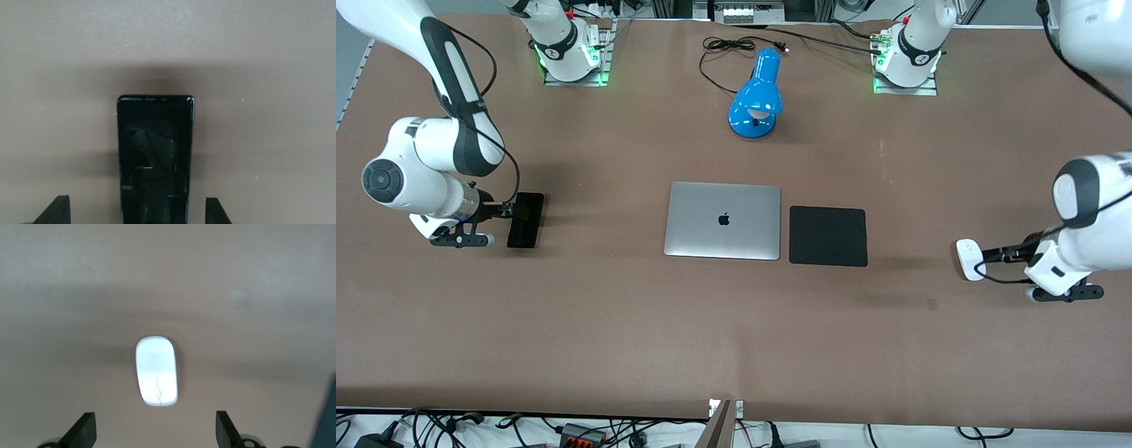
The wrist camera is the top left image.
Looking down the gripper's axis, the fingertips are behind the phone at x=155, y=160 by 5.9cm.
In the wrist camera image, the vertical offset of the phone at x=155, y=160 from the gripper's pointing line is 1.3cm up.
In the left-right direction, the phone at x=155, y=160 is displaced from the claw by 1.1cm right.
